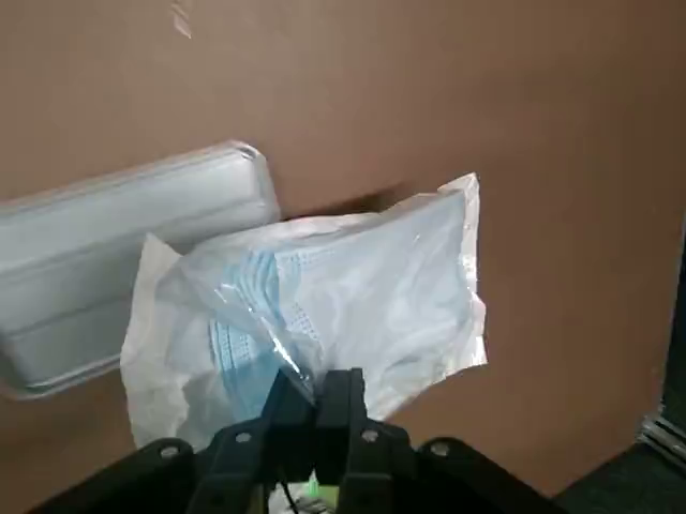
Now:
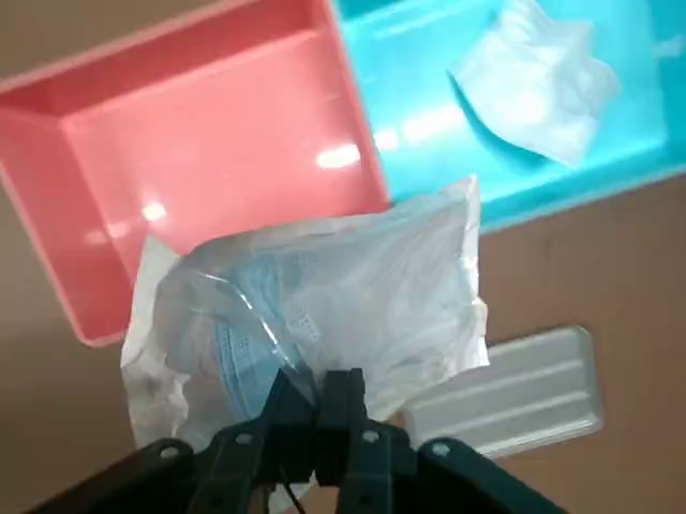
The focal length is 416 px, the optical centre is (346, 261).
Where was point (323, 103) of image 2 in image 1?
out of view
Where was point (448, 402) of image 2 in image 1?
[60, 281]
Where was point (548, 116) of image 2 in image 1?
out of view
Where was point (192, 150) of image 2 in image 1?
out of view
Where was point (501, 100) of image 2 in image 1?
out of view
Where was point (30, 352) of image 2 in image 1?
out of view
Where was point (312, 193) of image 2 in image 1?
out of view
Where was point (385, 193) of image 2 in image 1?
out of view
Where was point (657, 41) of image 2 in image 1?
out of view
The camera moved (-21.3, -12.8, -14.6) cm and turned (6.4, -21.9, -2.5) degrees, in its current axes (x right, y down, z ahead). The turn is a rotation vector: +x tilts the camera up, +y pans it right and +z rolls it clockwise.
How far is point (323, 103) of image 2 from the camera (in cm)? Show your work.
Match in image 1: out of view, so can't triangulate
Depth ≈ 44.5 cm
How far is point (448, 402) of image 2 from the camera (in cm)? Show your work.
Match in image 1: (60, 281)
Lens distortion: small
Without the rotation = (60, 281) rotated by (-6.4, 21.9, 2.5) degrees = (250, 314)
Parallax in x = 250 - 448 = -198 px
Pixels from centre = 250 - 346 = -96 px
Depth = (focal length · move right - pixels from centre · move ahead) / parallax = (416 · (-21.3) - (-96) · (-14.6)) / (-198) = (-8860.8 - 1401.6) / (-198) = -10262.4 / (-198) = 51.8 cm
